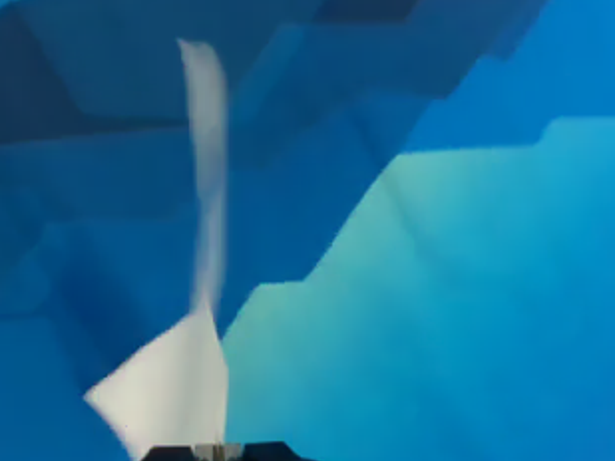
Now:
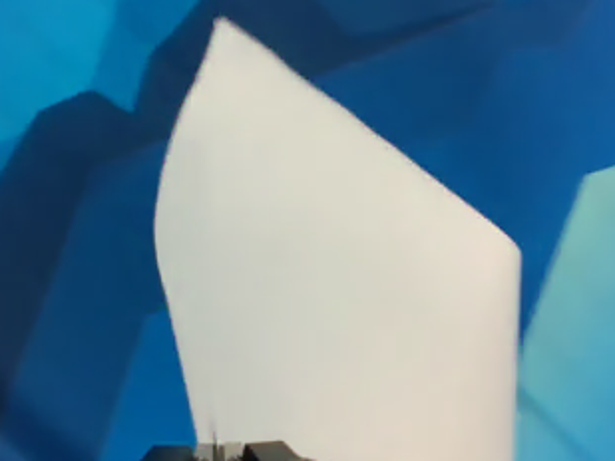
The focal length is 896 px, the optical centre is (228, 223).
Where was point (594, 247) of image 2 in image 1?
[248, 350]
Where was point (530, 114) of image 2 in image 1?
[220, 225]
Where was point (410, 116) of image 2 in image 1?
[117, 199]
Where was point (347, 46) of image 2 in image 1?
[74, 123]
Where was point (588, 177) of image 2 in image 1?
[256, 290]
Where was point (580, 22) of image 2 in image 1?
[279, 160]
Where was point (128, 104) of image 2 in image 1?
out of view
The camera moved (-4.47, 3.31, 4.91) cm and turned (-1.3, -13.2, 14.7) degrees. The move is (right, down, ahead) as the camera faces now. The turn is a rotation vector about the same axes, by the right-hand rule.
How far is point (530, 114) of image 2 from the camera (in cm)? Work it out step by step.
Same point in image 1: (220, 225)
Lens distortion: small
With the camera's turn undone = (220, 225) rotated by (1.3, 13.2, -14.7) degrees = (426, 180)
Parallax in x = 426 - 530 = -104 px
Pixels from centre = 426 - 228 = 198 px
Depth = (focal length × move right - pixels from centre × move ahead) / parallax = (896 × (-4.47) - 198 × 4.91) / (-104) = (-4005.12 - 972.18) / (-104) = -4977.3 / (-104) = 47.9 cm
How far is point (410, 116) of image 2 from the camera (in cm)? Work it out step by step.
Same point in image 1: (117, 199)
Lens distortion: small
With the camera's turn undone = (117, 199) rotated by (1.3, 13.2, -14.7) degrees = (317, 181)
Parallax in x = 317 - 410 = -93 px
Pixels from centre = 317 - 228 = 89 px
Depth = (focal length × move right - pixels from centre × move ahead) / parallax = (896 × (-4.47) - 89 × 4.91) / (-93) = (-4005.12 - 436.99) / (-93) = -4442.11 / (-93) = 47.8 cm
